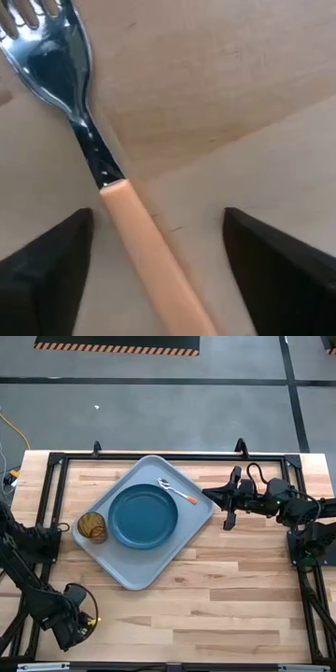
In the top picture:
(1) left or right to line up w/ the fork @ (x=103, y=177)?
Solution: left
